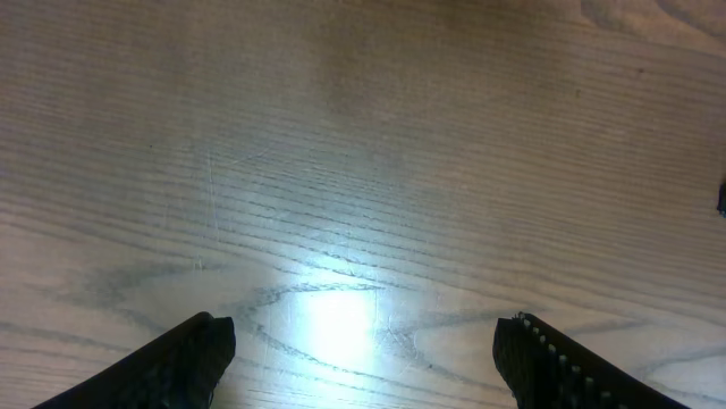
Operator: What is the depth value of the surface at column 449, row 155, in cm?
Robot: The surface at column 449, row 155 sits about 22.3 centimeters away.
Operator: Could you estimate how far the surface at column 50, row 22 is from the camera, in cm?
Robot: Its depth is about 19.0 centimeters.
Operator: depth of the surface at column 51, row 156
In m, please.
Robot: The surface at column 51, row 156 sits about 0.210 meters away.
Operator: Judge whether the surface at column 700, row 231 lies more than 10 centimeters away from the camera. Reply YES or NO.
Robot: YES
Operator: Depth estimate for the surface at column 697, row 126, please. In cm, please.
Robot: The camera is 22.7 centimeters from the surface at column 697, row 126.
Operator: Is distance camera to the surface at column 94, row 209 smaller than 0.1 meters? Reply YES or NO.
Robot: NO
